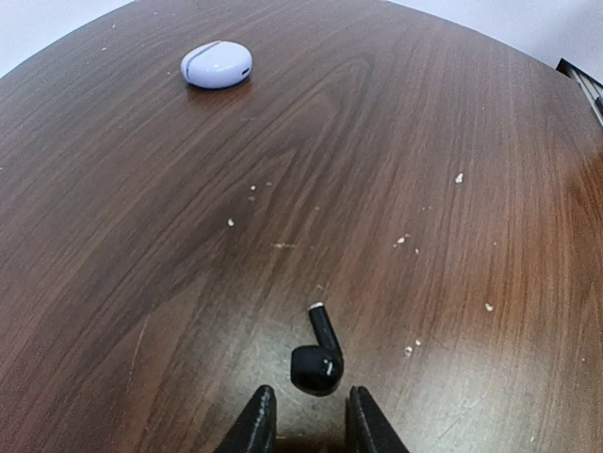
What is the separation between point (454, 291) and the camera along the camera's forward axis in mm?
124

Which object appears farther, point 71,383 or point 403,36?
point 403,36

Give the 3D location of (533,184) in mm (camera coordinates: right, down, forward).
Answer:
(146, -33, 169)

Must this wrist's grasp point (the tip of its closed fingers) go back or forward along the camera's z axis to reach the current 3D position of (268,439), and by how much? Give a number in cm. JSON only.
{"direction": "back", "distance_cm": 2.0}

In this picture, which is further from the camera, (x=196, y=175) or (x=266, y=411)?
(x=196, y=175)

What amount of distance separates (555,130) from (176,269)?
0.311 meters

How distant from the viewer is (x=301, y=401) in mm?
98

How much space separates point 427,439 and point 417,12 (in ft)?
1.615

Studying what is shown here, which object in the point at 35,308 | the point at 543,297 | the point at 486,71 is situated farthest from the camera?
the point at 486,71

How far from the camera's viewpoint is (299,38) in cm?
25.7

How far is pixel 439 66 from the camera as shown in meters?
0.250

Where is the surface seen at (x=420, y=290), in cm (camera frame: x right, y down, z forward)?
(4.6, 2.2, 12.4)

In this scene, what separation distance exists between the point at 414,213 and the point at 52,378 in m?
0.177

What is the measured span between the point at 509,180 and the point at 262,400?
18.1 cm

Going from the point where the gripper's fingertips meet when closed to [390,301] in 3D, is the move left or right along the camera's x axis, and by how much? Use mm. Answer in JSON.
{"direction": "right", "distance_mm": 31}

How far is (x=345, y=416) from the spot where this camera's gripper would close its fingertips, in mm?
14

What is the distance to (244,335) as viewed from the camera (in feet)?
0.359

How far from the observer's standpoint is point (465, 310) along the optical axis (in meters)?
0.120

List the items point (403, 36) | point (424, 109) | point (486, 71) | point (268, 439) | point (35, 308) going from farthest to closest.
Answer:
point (403, 36), point (486, 71), point (424, 109), point (35, 308), point (268, 439)

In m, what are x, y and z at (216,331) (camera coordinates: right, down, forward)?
(-0.034, 0.035, 0.109)

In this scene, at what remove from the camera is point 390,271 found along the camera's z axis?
0.421ft

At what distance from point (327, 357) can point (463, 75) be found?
10.94 inches

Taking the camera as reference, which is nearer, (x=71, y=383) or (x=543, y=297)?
(x=71, y=383)

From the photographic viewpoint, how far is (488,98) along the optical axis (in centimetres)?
22.7

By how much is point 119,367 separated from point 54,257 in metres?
0.068

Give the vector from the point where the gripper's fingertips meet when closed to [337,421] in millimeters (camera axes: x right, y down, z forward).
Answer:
(8, 9, 1)

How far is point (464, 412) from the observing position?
9.6cm
